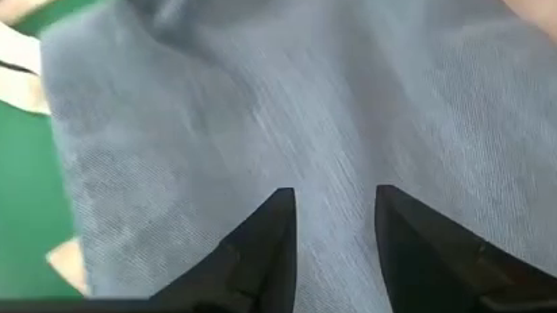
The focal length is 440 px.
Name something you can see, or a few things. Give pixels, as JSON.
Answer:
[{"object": "denim", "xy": [329, 159]}]

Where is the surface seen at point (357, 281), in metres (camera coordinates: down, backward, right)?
(0.043, -0.151, 0.027)

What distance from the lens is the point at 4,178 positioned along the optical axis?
263mm

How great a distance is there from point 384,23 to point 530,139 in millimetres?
82

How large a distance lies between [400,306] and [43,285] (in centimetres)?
19.1

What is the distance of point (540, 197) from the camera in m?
0.149

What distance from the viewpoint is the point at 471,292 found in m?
0.062

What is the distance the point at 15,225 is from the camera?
242 millimetres

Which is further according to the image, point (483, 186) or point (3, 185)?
point (3, 185)

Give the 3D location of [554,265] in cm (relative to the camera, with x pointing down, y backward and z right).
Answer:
(3.5, -14.1, 9.0)

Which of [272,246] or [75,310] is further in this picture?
[272,246]

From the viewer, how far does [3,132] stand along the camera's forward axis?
28.4 cm

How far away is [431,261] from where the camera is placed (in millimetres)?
73

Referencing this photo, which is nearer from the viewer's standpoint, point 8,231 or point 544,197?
point 544,197

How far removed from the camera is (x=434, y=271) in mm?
72

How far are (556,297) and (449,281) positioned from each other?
0.046 feet

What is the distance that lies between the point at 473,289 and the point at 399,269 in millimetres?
25

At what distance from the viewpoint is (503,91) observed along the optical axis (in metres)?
0.166
